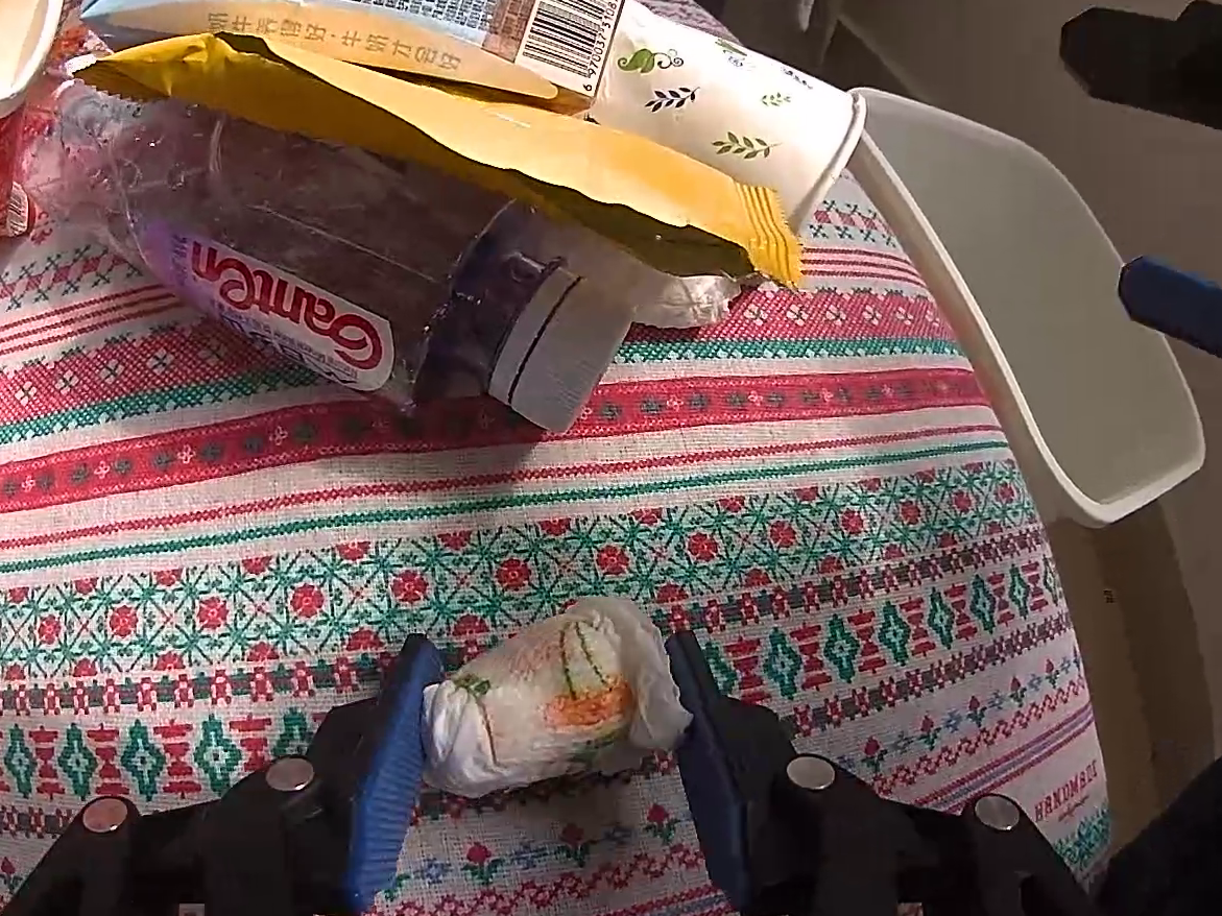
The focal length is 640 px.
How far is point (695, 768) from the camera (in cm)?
9.2
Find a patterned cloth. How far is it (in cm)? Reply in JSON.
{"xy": [108, 550], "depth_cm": 12.1}
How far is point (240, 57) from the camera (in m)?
0.07
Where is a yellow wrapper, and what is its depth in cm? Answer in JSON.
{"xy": [681, 215], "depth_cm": 8.7}
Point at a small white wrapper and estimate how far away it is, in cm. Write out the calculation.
Pixel: (572, 696)
Edges: (426, 751), (667, 660)
Span in the image = sqrt((667 - 426)**2 + (751 - 660)**2) = 258 px
True span ~ 4.3 cm
Depth = focal length * true span / span in the image = 640 * 4.3 / 258 = 10.7 cm
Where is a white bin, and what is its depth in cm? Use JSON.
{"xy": [1094, 404], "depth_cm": 30.1}
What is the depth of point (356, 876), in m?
0.06
